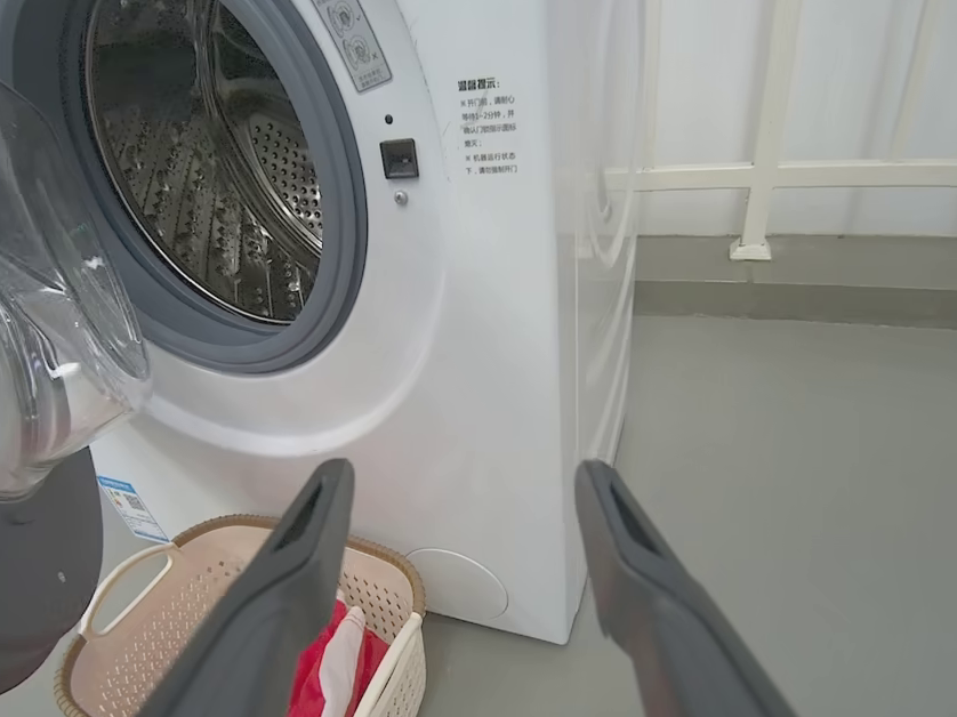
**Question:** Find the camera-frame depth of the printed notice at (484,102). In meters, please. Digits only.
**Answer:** 0.298

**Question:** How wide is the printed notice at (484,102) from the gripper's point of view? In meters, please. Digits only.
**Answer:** 0.033

